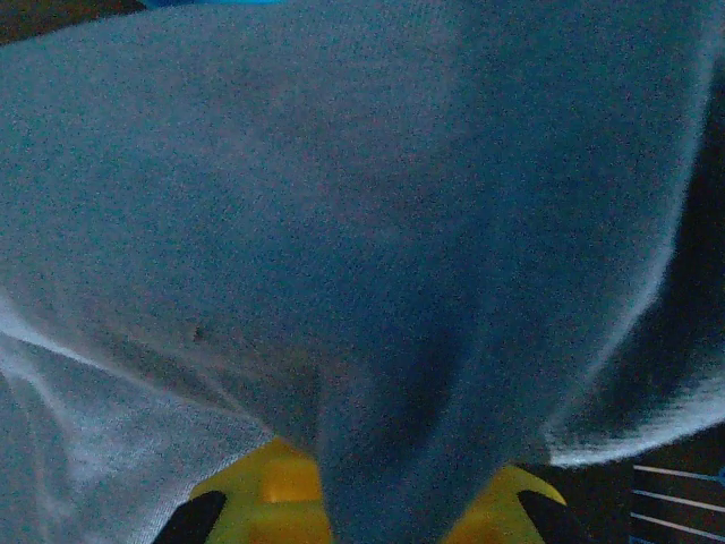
What's the depth to the spot at 605,506, in millimeters?
Answer:
207
What's the as-the-crow-flies distance from the spot at 611,506 to the spot at 645,485, in millimeters?
Answer:
163
Distance of the spot at 279,526 from the lens, in millimeters?
Answer:
59
depth of the spot at 681,526
I need it in millimeters.
Answer:
306
Which has the larger depth value, the spot at 645,485 or the spot at 259,483?
Answer:
spot at 645,485
Who is nearer to the camera, the spot at 611,506 or the spot at 698,510?
Answer:
spot at 611,506
Not the pixel distance, the real one: how far is the spot at 605,506 from the spot at 279,526, in millimeters?
Answer:
208
